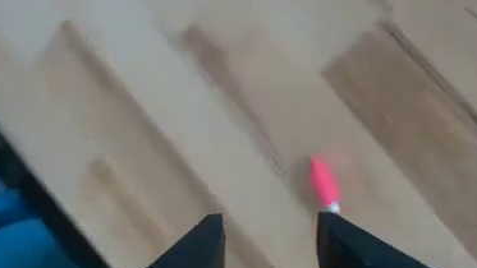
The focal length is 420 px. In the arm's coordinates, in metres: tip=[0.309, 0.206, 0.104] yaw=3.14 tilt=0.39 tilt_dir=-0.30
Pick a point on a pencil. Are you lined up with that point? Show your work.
Pencil: at (325, 185)
Spot straight below the gripper: (339, 148)
Offset right in the picture ≈ -0.005 m
Offset up in the picture ≈ -0.019 m
Picture right, in the arm's axes = (cos(yaw), sin(yaw)) = (cos(3.14), sin(3.14)) = (-1.000, 0.002)
Picture up, in the arm's axes = (-sin(yaw), cos(yaw)) = (-0.002, -1.000)
Move = offset right × picture right + offset up × picture up = -0.005 × (-1.000, 0.002) + (-0.019) × (-0.002, -1.000) = (0.005, 0.019) m
Goal = tip + move = (0.309, 0.206) + (0.005, 0.019) = (0.314, 0.225) m
Length of the move = √(0.005² + 0.019²) = 0.01965 m
Lined up (within 0.02 m)? 0.01965 < 0.02, so yes
